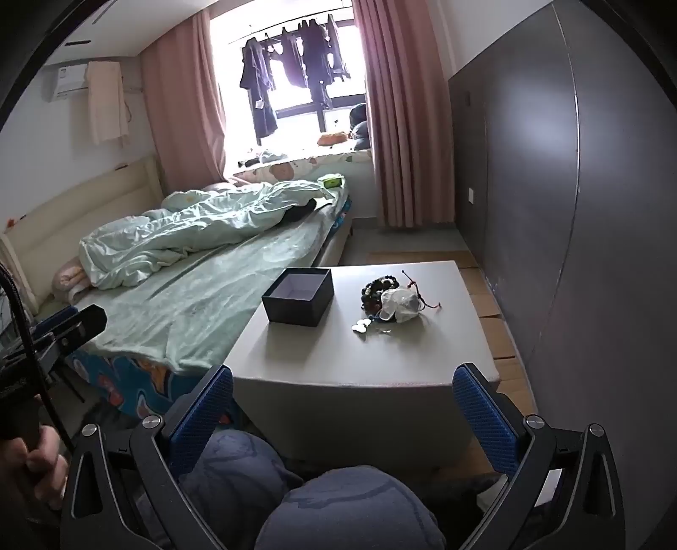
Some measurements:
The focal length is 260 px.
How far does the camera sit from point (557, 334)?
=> 554 millimeters
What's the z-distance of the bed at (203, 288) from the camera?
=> 652 millimeters
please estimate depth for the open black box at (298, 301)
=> 443 millimeters
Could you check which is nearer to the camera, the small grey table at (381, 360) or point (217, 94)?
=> the small grey table at (381, 360)
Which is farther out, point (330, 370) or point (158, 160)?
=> point (158, 160)
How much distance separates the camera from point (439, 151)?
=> 1533 millimeters
